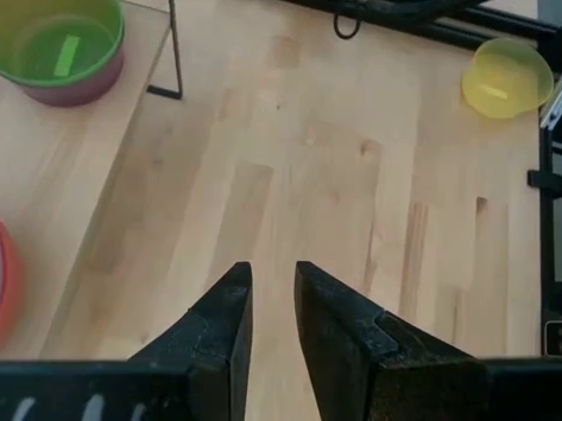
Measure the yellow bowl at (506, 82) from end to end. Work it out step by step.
True size ≈ 11.7 cm
Endpoints: (473, 61), (545, 101)
Size in pixels = √((545 − 473)² + (101 − 61)²) = 82 px
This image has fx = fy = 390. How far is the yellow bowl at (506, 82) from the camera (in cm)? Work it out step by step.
Depth = focal length × true size / size in pixels = 390 × 11.7 / 82 = 55.6 cm
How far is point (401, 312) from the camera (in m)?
0.468
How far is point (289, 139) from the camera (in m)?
0.526
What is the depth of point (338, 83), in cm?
56.0
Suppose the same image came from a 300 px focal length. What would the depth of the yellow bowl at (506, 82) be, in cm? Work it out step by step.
Depth = focal length × true size / size in pixels = 300 × 11.7 / 82 = 42.8 cm
